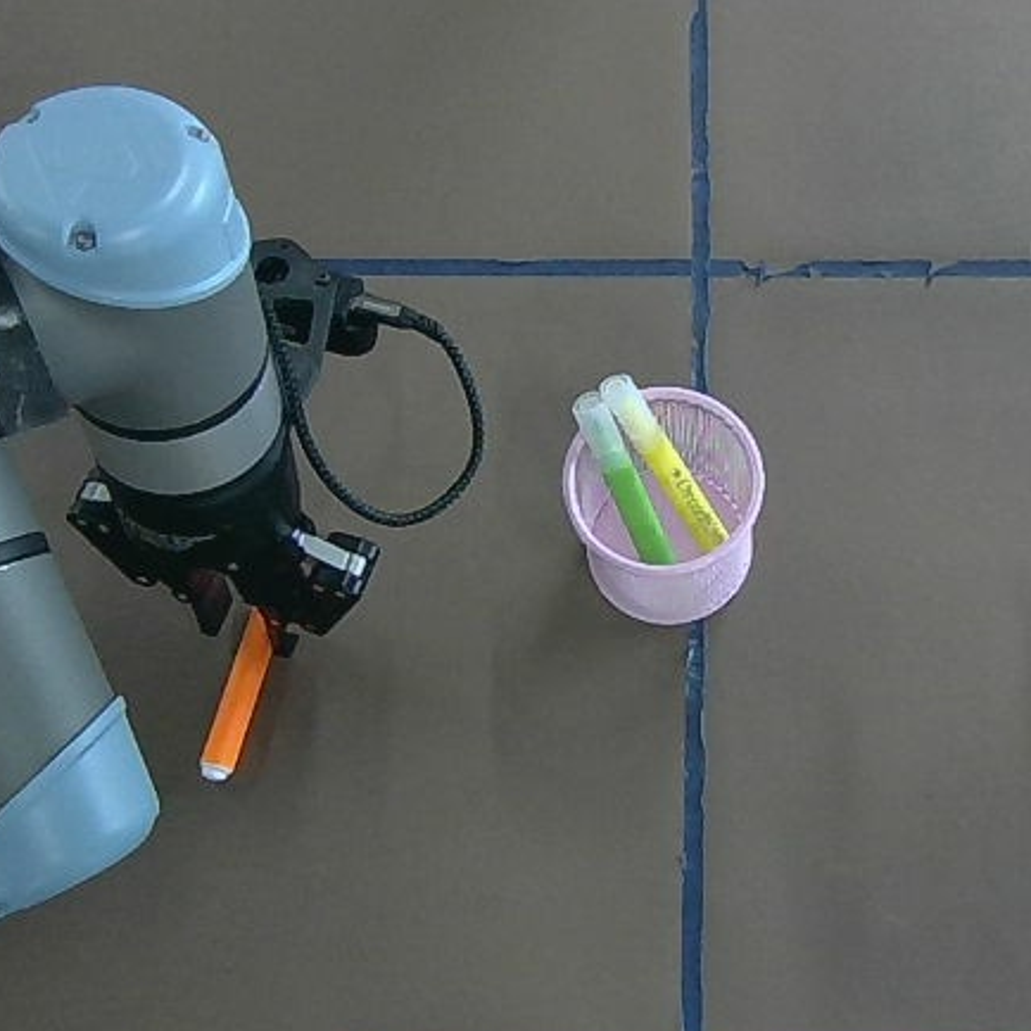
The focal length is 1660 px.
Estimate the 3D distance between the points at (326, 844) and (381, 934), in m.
0.051
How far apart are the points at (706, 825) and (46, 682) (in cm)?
34.9
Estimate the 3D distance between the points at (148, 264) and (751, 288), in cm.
41.6
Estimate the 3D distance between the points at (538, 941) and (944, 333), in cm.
37.4
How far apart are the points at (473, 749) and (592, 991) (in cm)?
12.8
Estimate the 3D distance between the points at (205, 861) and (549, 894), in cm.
16.4
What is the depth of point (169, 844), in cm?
78.8
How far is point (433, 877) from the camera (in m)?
0.783
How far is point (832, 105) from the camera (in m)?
0.935
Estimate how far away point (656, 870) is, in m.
0.787
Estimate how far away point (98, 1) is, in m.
0.950
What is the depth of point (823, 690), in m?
0.819
